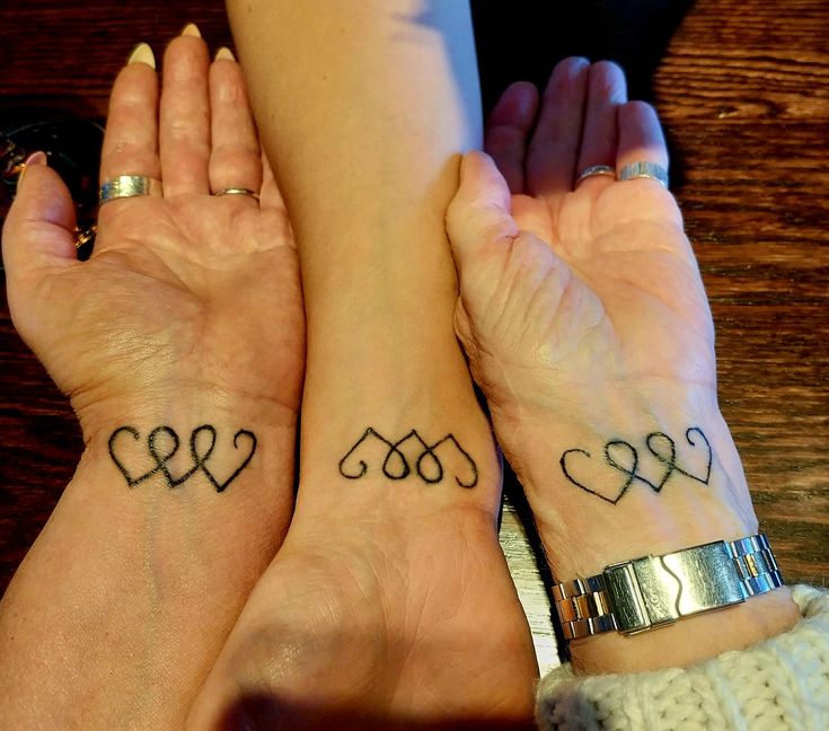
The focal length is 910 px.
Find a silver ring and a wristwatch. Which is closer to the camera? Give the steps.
Silver ring: at (129, 187), depth: about 31.4 cm
Wristwatch: at (666, 588), depth: about 23.8 cm
Compare the depths: 23.8 < 31.4
Answer: wristwatch
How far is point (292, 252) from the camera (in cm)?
31.0
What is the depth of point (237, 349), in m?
0.284
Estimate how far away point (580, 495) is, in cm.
25.4
